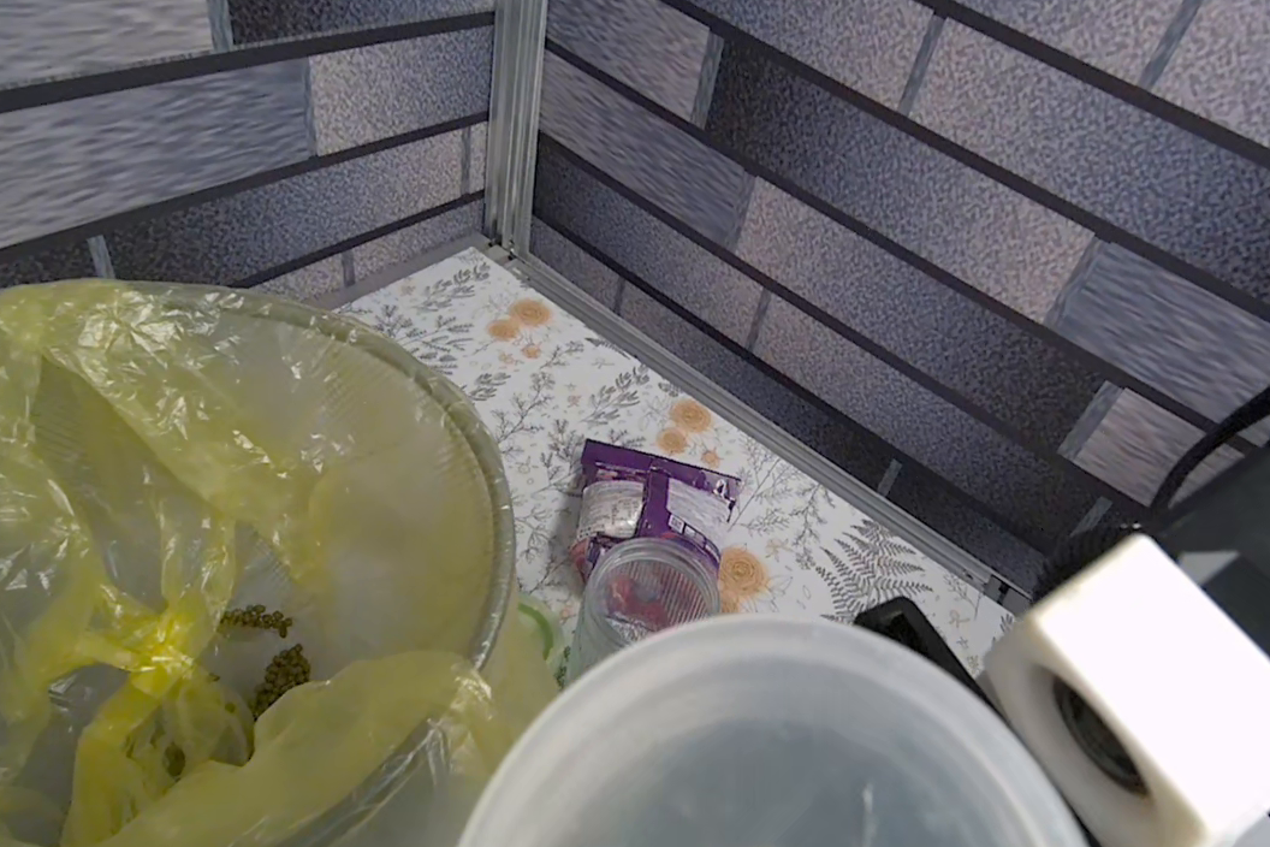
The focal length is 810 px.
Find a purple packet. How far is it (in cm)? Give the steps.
Pixel: (652, 496)
Edges: (581, 506), (722, 538)
Size in pixels = √((722 − 581)² + (538 − 506)²) = 145 px
Real size ≈ 11.3 cm
Distance = focal length × real size / size in pixels = 810 × 11.3 / 145 = 63.1 cm
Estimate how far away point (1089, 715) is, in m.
0.102
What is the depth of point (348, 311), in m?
0.757
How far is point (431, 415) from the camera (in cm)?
32.5
